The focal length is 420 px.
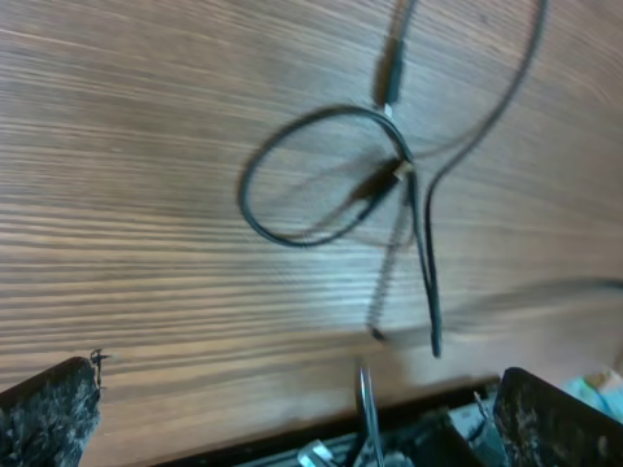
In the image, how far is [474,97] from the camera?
0.288m

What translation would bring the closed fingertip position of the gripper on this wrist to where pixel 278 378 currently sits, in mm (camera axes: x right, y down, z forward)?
(-25, 86, 252)

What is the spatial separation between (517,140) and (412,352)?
0.221 metres

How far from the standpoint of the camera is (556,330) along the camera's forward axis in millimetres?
562

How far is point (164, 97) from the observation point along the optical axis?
0.650ft

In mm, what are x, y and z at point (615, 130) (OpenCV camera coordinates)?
(276, -94, 384)

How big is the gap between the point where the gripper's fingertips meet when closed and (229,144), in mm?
159

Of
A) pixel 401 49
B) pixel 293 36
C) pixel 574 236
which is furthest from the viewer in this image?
pixel 574 236

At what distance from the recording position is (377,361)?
1.319 feet

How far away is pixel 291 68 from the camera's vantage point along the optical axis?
21.9cm

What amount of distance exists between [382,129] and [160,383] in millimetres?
229

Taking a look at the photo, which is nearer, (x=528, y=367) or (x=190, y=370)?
(x=190, y=370)

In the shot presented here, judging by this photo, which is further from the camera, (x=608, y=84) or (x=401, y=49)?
(x=608, y=84)

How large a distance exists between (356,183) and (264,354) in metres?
0.150

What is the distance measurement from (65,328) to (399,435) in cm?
35.2

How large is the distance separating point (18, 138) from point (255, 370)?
0.227 metres

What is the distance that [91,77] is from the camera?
0.180 meters

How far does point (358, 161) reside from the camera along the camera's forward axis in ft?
0.887

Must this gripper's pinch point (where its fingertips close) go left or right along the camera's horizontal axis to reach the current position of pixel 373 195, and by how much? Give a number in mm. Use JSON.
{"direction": "right", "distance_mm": 45}

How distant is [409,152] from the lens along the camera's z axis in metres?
0.285

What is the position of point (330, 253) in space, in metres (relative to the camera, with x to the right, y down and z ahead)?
(0.013, 0.014, 0.301)

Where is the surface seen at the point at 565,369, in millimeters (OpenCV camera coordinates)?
(395, 211, 658)

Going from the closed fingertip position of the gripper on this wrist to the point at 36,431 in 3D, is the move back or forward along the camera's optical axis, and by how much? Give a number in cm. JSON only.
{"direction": "back", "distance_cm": 2.1}

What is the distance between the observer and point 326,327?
34.1 cm

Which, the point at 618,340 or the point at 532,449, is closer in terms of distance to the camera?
the point at 532,449

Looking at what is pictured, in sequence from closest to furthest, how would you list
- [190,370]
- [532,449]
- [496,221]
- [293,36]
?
1. [532,449]
2. [293,36]
3. [190,370]
4. [496,221]

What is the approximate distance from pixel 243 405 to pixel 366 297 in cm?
13.5
